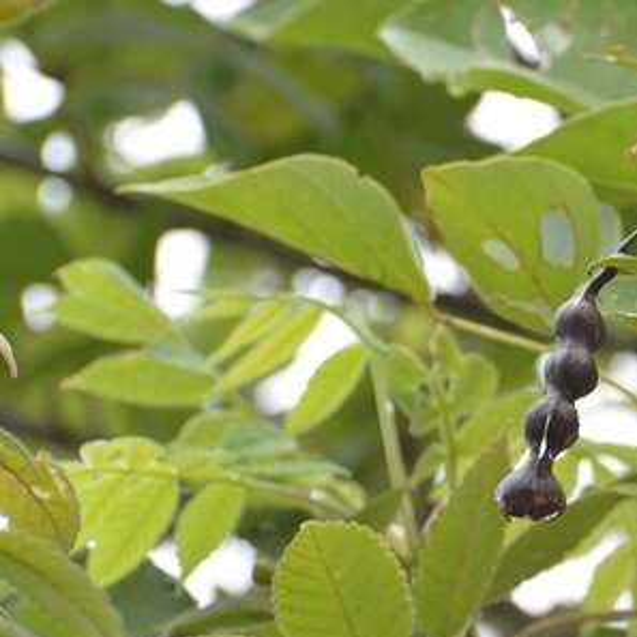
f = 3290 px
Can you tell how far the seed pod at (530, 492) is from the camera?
0.729 m
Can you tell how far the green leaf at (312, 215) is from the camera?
0.856 m
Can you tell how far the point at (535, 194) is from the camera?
0.829 m
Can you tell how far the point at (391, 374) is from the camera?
0.917 m
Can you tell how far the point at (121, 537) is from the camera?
0.889 m
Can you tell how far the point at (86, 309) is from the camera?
0.991 m
